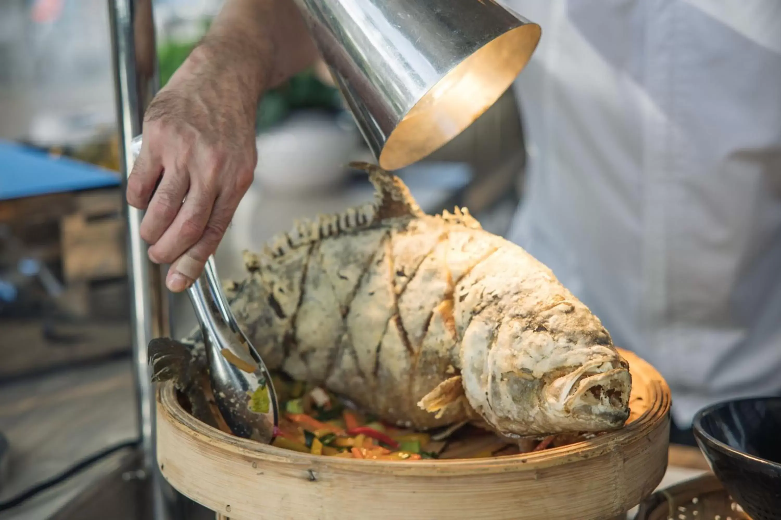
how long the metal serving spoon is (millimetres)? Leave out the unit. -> 254
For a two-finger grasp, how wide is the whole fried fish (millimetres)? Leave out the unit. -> 180
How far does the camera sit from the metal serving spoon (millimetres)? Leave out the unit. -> 868
